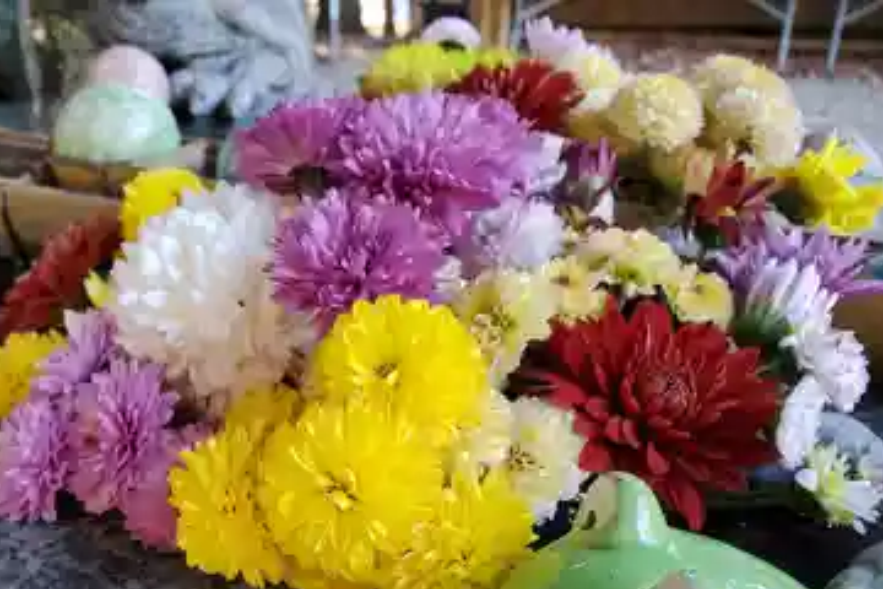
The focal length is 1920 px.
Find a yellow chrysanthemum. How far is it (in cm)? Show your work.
Pixel: (347, 487)
Opposite edges: (278, 543), (413, 430)
Apparent size = √((413 - 278)² + (543 - 430)²) = 176 px
Physical size ≈ 4.6 cm
Distance = focal length · physical size / apparent size = 1920 · 4.6 / 176 = 50.2 cm
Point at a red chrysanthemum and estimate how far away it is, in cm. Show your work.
Pixel: (661, 401)
Opposite edges: (545, 347), (771, 457)
Apparent size = √((771 - 545)² + (457 - 347)²) = 251 px
Physical size ≈ 6.8 cm
Distance = focal length · physical size / apparent size = 1920 · 6.8 / 251 = 52.0 cm
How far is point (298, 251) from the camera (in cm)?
52.0
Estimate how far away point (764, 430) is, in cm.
52.2
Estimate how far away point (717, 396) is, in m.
0.514
